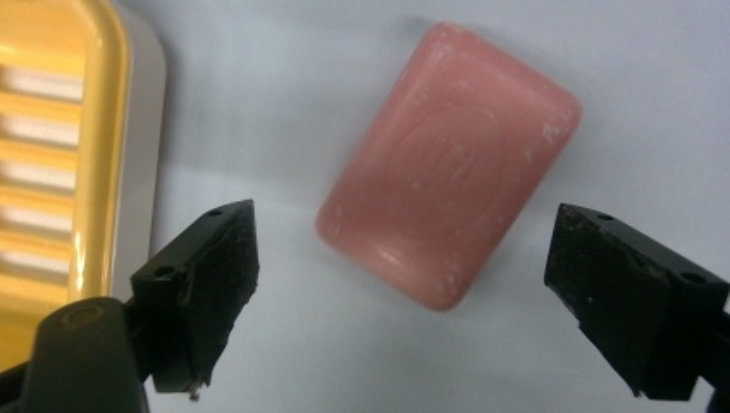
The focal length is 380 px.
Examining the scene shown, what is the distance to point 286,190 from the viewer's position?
14.4 cm

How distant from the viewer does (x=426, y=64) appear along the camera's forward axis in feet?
0.35

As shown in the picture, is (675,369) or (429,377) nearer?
(675,369)

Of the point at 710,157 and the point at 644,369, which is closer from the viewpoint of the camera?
the point at 644,369

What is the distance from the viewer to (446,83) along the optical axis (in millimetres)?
108

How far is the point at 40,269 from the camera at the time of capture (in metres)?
0.14

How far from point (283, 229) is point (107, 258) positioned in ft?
0.19

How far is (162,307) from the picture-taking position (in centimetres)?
6.4

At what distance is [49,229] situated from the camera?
14.3 cm

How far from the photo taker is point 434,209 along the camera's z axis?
4.41 inches

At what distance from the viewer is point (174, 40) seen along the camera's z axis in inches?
5.53

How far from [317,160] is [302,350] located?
3.02 inches

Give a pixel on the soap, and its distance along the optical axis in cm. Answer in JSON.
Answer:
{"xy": [448, 164], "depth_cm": 11.0}

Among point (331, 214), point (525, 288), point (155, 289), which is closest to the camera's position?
point (155, 289)

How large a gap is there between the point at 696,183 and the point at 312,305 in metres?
0.15

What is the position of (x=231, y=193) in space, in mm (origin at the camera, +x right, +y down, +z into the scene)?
(-52, -5, 146)

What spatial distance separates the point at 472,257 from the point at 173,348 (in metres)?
0.08

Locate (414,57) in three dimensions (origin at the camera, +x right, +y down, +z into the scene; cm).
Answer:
(1.5, -4.4, 11.1)
